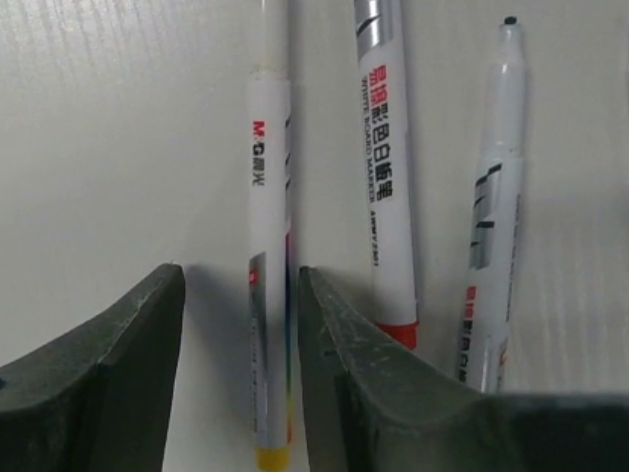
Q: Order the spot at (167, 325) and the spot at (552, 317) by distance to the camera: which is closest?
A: Checking the spot at (167, 325) against the spot at (552, 317), the one with less depth is the spot at (167, 325).
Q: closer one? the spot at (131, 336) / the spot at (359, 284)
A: From the camera's viewpoint, the closer of the spot at (131, 336) and the spot at (359, 284) is the spot at (131, 336).
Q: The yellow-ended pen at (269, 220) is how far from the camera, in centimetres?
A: Seen from the camera, the yellow-ended pen at (269, 220) lies at a depth of 14.6cm.
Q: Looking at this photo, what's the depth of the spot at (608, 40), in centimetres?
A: Relative to the camera, the spot at (608, 40) sits at a depth of 13.6cm.
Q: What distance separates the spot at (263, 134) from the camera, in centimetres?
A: The spot at (263, 134) is at a depth of 14.2cm.
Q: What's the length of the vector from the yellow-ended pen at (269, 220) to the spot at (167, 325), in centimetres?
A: Straight-line distance, the yellow-ended pen at (269, 220) to the spot at (167, 325): 3.6cm.
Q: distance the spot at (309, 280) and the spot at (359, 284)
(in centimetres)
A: The direct distance between the spot at (309, 280) and the spot at (359, 284) works out to 2.3cm.
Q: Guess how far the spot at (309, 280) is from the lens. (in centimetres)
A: In camera coordinates, the spot at (309, 280) has a depth of 13.1cm.
